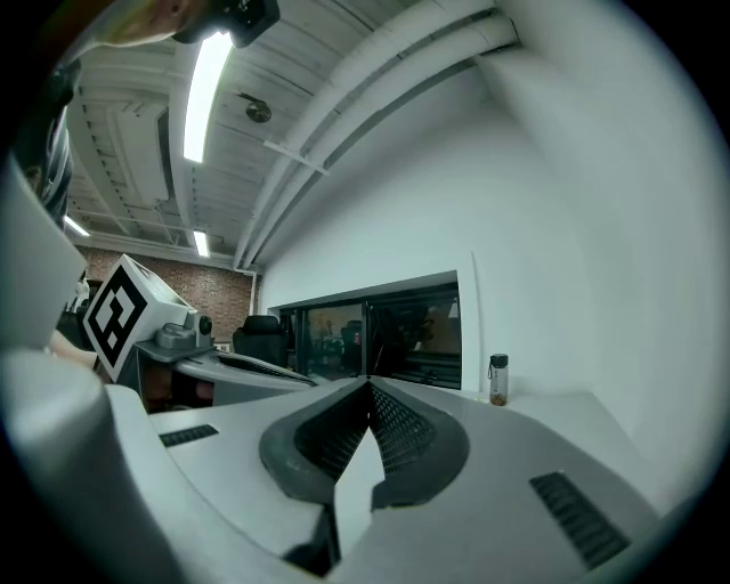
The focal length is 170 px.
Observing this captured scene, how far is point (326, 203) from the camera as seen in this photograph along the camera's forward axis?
194.6cm

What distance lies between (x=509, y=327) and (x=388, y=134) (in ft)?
5.506

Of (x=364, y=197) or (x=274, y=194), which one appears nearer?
(x=364, y=197)

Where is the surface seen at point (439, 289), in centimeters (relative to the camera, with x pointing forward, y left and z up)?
(113.6, -48.7, 2.4)

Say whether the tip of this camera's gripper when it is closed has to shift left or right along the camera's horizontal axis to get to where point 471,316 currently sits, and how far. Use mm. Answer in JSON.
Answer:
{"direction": "right", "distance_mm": 495}

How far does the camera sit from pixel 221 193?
6.132 feet

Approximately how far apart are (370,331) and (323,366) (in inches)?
41.63

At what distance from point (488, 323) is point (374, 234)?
97.6 cm

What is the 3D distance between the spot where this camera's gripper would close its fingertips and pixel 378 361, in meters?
1.609

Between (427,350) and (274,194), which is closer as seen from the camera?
(427,350)

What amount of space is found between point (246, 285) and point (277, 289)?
173.3 centimetres

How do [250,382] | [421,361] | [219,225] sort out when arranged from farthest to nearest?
[219,225] > [421,361] > [250,382]

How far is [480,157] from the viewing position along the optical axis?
2.480 ft

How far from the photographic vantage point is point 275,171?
1.238 metres

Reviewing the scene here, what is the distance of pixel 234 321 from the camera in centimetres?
339.0

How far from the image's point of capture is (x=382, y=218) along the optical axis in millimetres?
1250

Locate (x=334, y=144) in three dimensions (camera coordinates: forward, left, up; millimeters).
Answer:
(1066, 262, 1137)

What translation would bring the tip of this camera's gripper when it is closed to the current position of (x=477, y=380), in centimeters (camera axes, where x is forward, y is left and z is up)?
(56.4, -50.9, -35.4)

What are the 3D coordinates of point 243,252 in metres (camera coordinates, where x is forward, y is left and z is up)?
(2.856, 2.424, 0.773)

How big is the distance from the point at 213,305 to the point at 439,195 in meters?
4.593

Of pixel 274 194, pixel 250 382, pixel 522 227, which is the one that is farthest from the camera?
pixel 274 194

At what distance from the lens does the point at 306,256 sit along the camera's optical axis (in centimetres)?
209.9

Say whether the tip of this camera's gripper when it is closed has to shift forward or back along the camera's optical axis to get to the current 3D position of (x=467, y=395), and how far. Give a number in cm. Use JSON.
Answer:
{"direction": "forward", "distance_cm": 54.0}

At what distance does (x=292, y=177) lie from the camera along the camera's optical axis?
4.628 feet

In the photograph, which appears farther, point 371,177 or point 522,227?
point 371,177

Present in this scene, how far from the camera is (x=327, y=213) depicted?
1.868 metres

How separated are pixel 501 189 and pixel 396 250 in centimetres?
71.2
